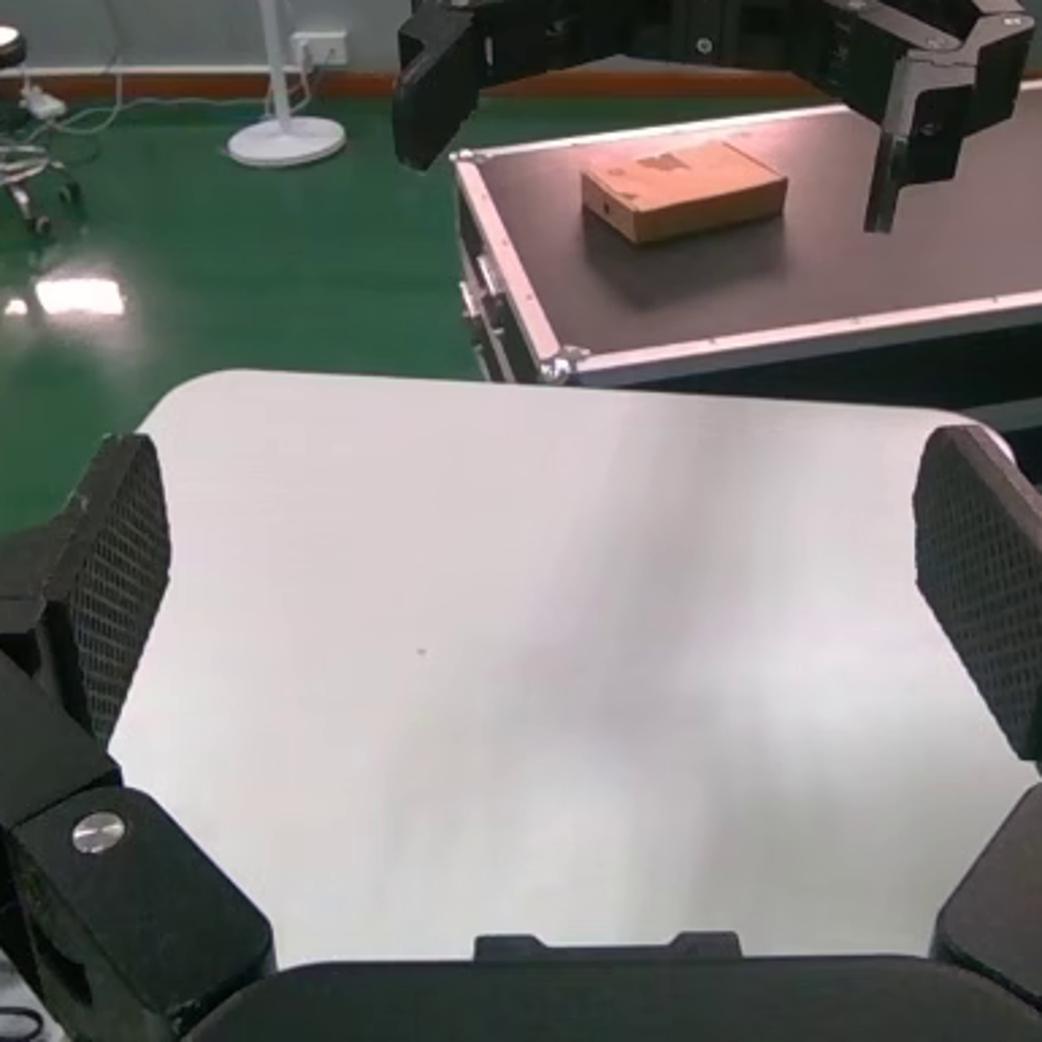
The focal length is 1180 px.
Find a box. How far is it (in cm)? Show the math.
Location: (686, 190)
Endpoints: (590, 213), (772, 172)
Size in pixels = √((772 - 590)² + (213 - 172)²) = 187 px
Actual size ≈ 26.7 cm
Depth = focal length · actual size / size in pixels = 1180 · 26.7 / 187 = 168.5 cm
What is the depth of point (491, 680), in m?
0.610
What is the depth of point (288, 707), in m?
0.601
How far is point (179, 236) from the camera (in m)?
2.910
